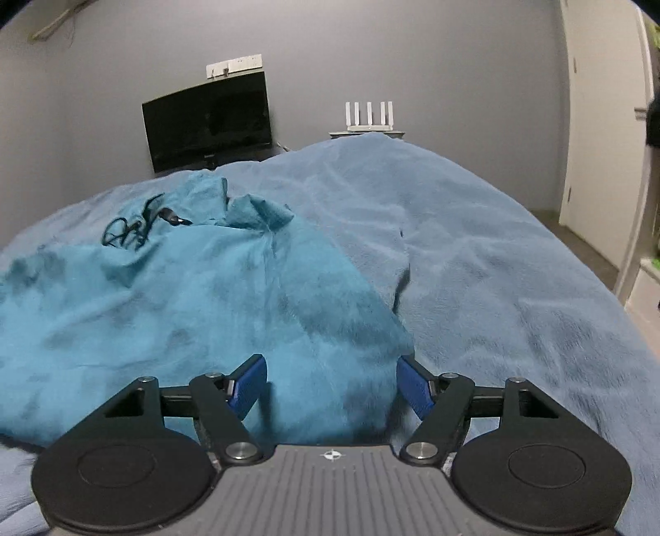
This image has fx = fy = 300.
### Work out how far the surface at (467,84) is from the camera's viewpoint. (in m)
1.545 m

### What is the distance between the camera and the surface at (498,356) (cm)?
24.0 cm

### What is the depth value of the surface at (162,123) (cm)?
149.0 cm

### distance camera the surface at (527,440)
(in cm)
5.3 cm

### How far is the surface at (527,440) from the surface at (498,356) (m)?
0.214 m

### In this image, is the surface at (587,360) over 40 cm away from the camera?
no

